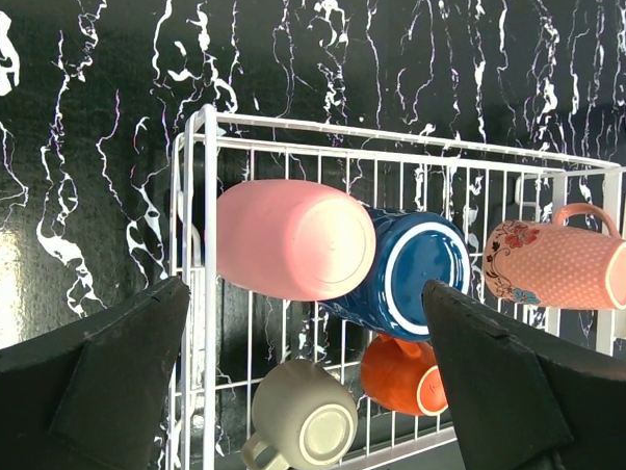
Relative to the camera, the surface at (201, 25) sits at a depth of 12.2 in.
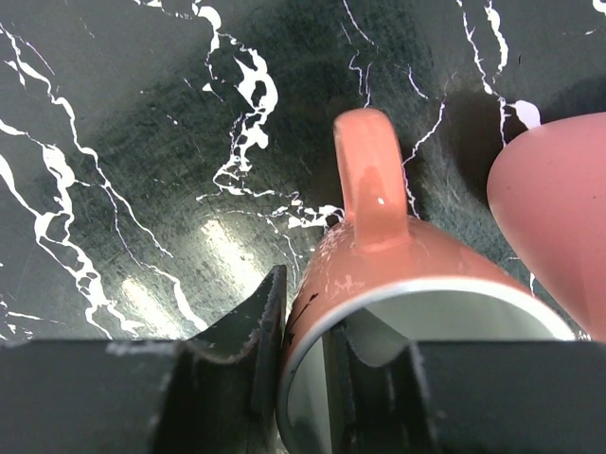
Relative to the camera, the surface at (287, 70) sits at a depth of 6.4 in.
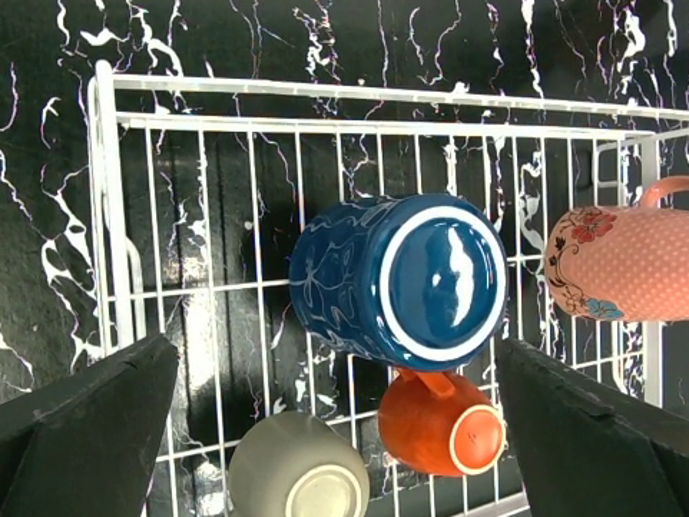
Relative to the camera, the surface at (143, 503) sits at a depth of 4.8 in.
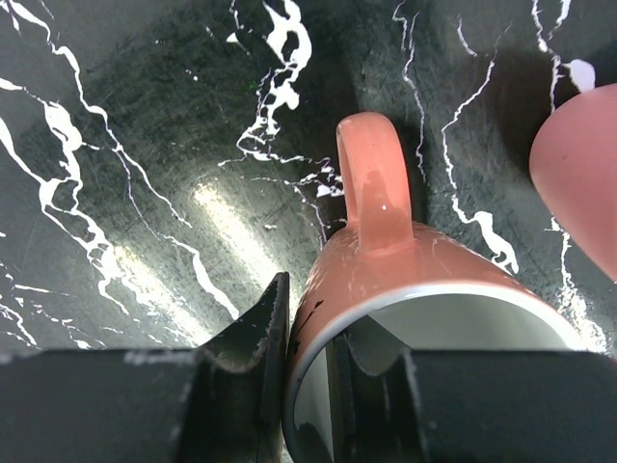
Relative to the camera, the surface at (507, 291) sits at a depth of 3.5 in.
